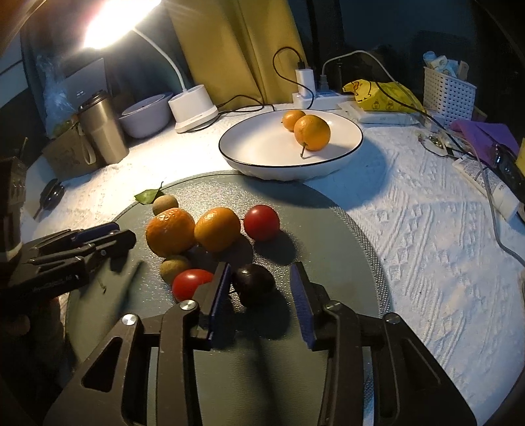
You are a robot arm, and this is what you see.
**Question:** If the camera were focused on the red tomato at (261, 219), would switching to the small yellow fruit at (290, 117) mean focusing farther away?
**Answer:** Yes.

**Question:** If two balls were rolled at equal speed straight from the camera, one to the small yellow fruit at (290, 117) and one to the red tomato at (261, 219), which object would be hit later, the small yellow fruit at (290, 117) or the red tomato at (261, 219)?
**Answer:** The small yellow fruit.

